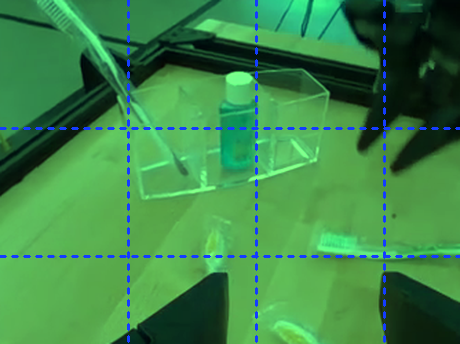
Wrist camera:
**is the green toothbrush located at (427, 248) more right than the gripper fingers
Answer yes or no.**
Yes

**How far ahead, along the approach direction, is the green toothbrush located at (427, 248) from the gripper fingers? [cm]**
24.4

